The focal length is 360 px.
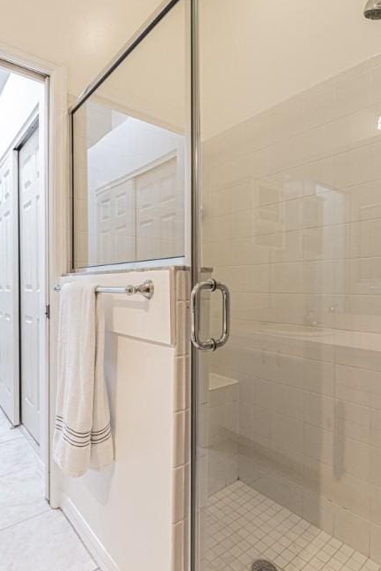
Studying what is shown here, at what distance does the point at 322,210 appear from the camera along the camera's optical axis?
49.7 inches

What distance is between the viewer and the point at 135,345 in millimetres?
1170

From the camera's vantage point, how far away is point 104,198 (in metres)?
1.65

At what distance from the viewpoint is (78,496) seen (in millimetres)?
1601

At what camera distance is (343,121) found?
4.10 feet

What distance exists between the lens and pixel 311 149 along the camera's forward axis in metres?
1.33

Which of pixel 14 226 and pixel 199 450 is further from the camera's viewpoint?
pixel 14 226

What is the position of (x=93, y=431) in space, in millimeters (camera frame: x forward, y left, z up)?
(1257, 333, -501)

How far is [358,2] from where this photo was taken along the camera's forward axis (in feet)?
3.62

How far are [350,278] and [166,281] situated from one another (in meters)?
0.61

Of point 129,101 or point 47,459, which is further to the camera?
point 47,459

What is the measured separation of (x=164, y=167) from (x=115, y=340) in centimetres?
65

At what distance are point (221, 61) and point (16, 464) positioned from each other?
7.90 feet

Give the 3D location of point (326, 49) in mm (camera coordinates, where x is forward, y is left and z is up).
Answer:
(1333, -520, 902)

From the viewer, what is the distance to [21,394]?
2.76 meters

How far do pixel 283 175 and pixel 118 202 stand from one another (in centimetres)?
71

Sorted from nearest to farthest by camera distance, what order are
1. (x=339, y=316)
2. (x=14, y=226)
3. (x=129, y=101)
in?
(x=339, y=316) → (x=129, y=101) → (x=14, y=226)

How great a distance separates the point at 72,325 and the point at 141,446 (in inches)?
20.1

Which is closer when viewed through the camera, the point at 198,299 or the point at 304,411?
the point at 198,299

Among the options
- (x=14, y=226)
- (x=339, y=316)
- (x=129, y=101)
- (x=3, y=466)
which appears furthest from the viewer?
(x=14, y=226)

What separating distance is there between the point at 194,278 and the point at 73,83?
138cm

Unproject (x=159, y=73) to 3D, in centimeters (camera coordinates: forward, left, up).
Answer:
(140, 12, 84)

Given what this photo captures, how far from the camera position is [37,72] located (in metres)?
1.73
